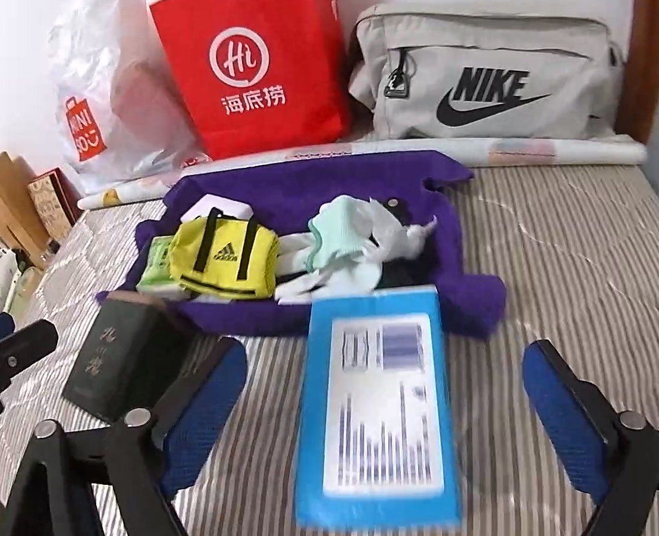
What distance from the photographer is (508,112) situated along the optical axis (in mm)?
364

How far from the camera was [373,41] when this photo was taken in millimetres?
388

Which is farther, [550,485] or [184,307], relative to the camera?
[184,307]

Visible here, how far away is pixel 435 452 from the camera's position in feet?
0.571

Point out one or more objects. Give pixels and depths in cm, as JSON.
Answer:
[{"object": "paper roll", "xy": [496, 149], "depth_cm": 37.7}, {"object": "blue packet", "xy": [377, 407], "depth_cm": 19.8}, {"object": "purple cloth", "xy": [317, 181], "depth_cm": 42.3}, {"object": "small yellow bag", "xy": [226, 259], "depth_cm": 34.1}, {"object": "red paper bag", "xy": [253, 62], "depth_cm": 41.3}, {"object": "dark green box", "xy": [121, 360], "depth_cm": 25.9}]

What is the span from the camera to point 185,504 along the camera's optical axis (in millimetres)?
233

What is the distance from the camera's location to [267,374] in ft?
0.977

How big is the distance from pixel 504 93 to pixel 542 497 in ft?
1.330

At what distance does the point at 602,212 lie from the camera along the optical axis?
317mm

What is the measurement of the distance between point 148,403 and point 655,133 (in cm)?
78.3

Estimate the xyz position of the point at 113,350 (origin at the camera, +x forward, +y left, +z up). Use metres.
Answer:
(0.267, 0.185, -0.071)

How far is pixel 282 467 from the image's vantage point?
241 millimetres

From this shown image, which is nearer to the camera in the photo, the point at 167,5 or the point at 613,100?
the point at 167,5

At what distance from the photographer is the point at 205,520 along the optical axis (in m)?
0.223

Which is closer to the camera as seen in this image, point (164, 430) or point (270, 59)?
point (164, 430)

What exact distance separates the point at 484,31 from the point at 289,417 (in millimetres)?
447

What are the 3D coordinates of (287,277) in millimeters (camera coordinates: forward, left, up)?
(347, 40, -9)

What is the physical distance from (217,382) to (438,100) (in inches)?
15.74
